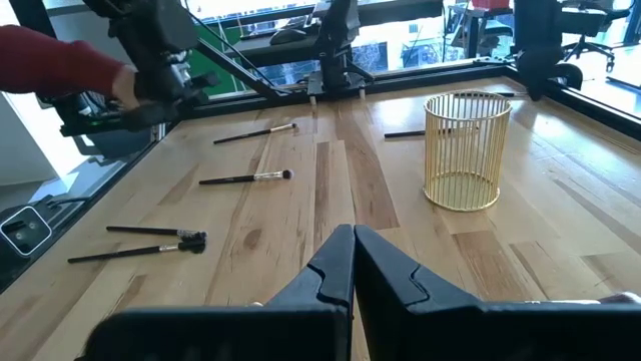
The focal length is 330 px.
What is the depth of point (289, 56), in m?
1.146
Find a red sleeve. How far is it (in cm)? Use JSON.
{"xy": [50, 61], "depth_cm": 39.3}
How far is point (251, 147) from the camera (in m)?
0.544
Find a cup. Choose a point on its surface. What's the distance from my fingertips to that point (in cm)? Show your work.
Where the fingertips would meet: pixel (359, 237), depth ≈ 10.9 cm
Cup: pixel (464, 150), depth ≈ 30.0 cm
Forward = object depth - fingertip depth = 30.0 - 10.9 = 19.1 cm
Right of the fingertips ≈ 11.6 cm
Down from the fingertips ≈ -4.8 cm
Total distance = sqrt(forward^2 + right^2 + down^2) = sqrt(19.1^2 + 11.6^2 + (-4.8)^2) = 22.9 cm
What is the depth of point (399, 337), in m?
0.062
